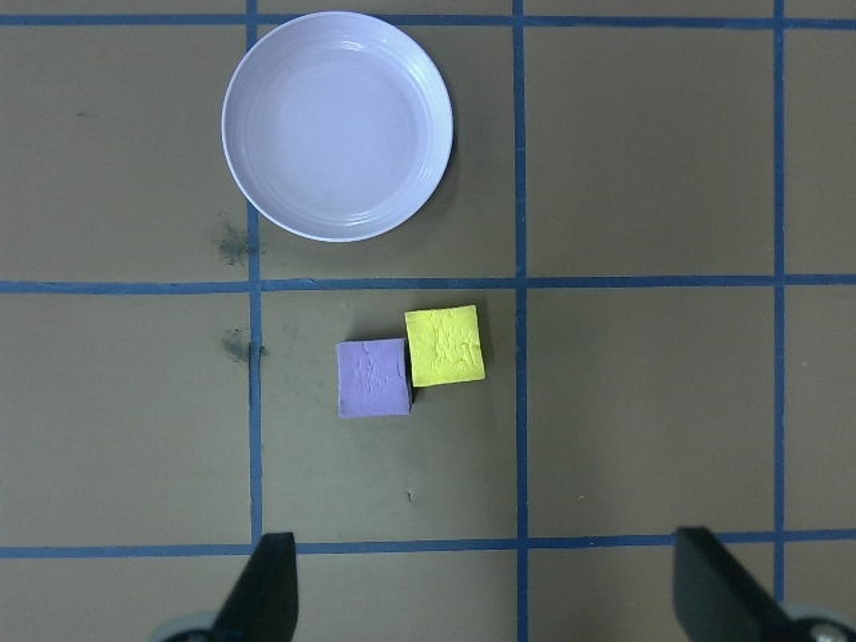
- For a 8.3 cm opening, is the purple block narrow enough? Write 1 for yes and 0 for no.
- 1
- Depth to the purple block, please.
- ~50.3 cm.
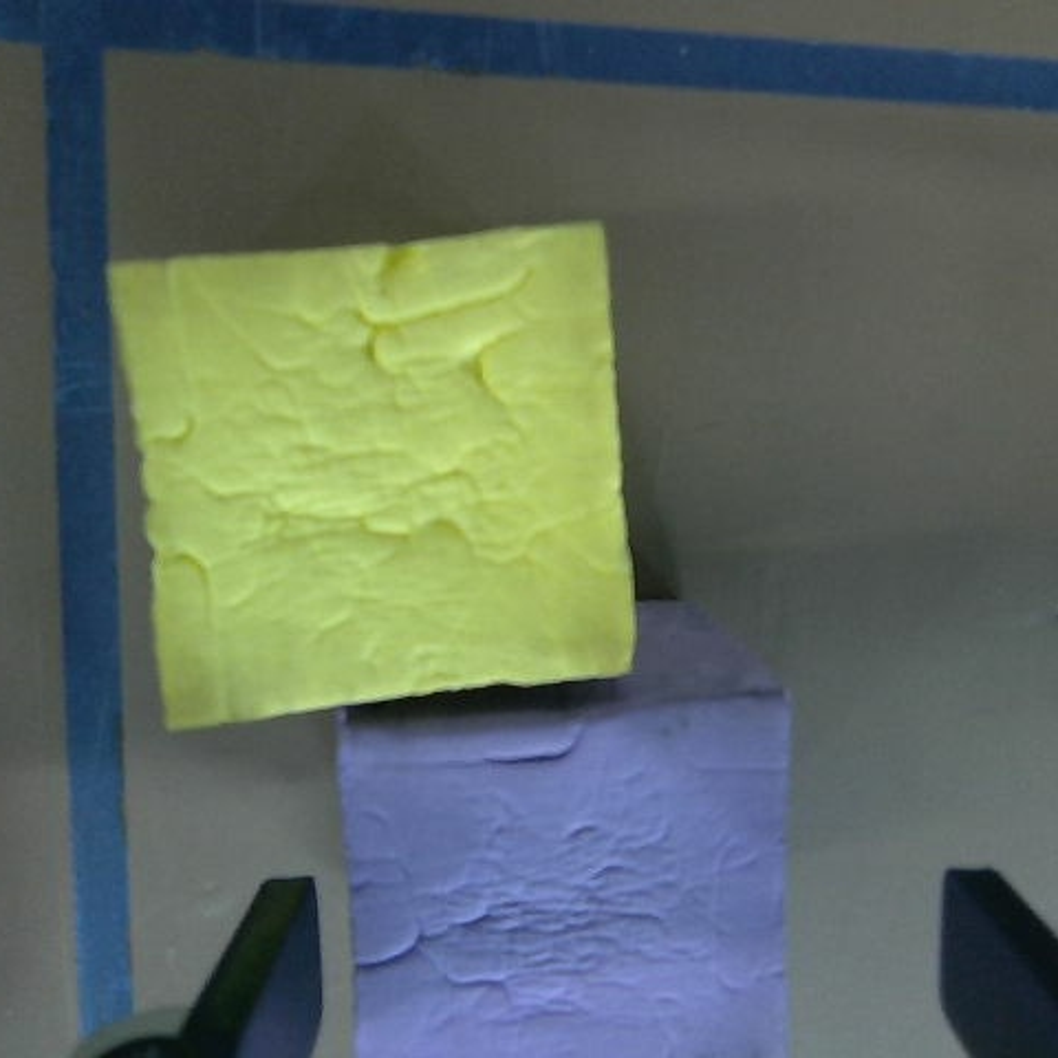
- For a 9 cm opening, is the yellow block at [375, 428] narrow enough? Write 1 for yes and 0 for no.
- 1
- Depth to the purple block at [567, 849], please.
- ~14.0 cm.
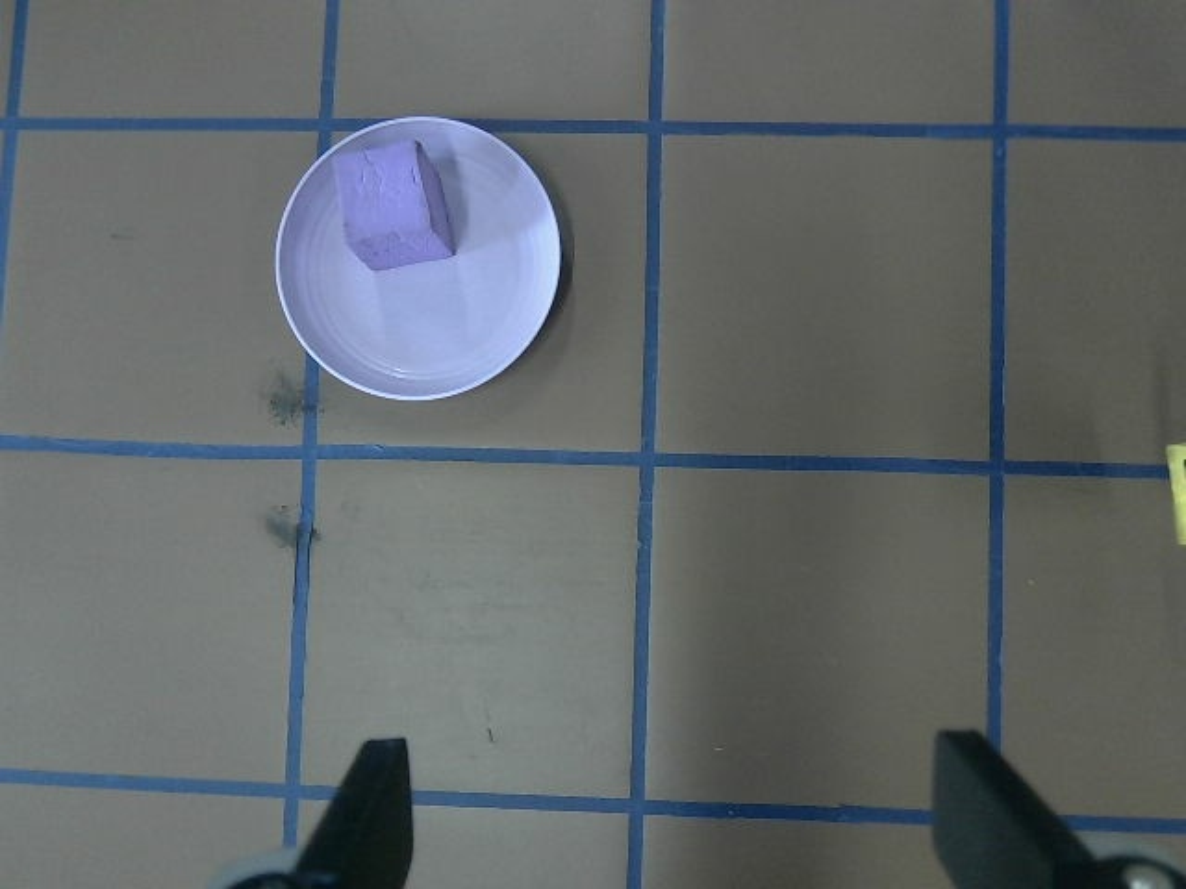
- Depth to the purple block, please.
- ~55.5 cm.
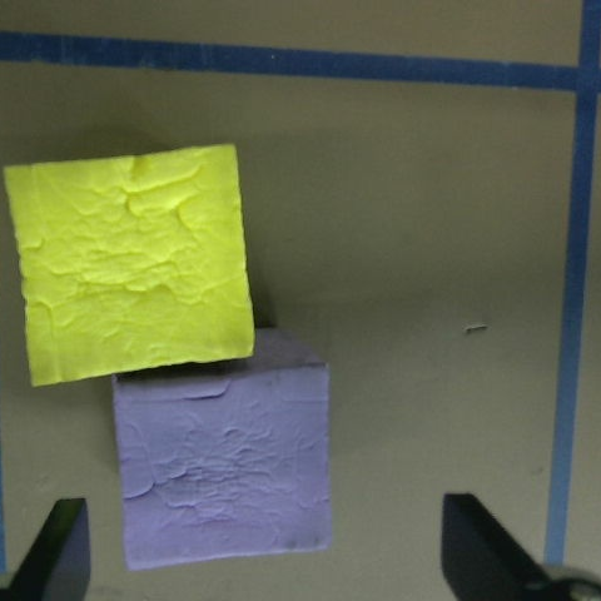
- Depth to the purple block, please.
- ~16.6 cm.
